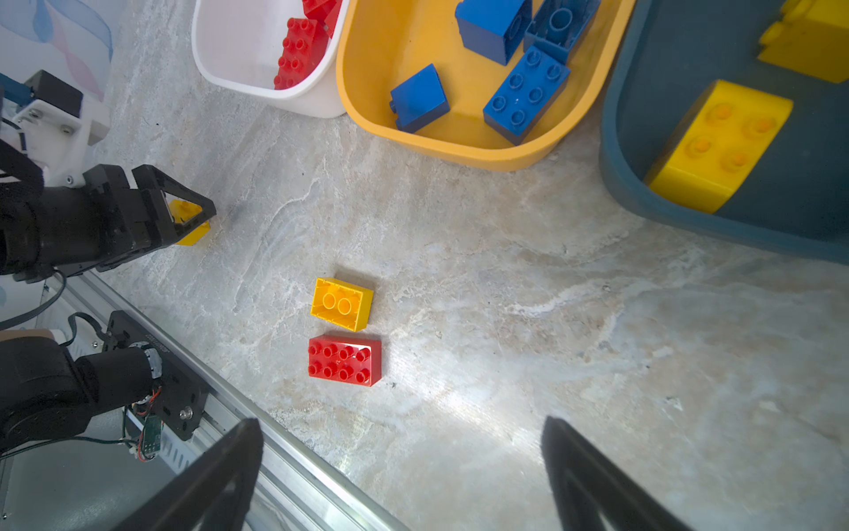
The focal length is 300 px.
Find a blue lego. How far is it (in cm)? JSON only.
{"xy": [535, 83], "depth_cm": 19.6}
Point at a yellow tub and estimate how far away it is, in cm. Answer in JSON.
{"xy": [399, 36], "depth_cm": 24.1}
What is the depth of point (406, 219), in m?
0.254
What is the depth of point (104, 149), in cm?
43.6
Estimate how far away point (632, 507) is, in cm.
5.9
